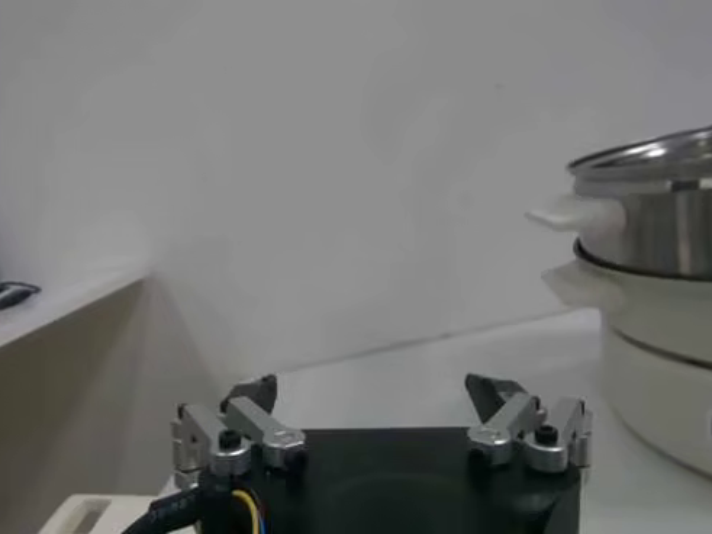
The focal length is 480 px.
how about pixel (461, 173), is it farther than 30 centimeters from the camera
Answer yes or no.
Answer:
Yes.
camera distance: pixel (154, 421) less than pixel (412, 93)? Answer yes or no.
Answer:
No.
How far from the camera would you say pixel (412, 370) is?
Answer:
Roughly 63.0 centimeters.
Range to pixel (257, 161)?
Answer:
Roughly 67.7 centimeters.
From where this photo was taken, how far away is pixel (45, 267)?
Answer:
Roughly 73.8 centimeters.
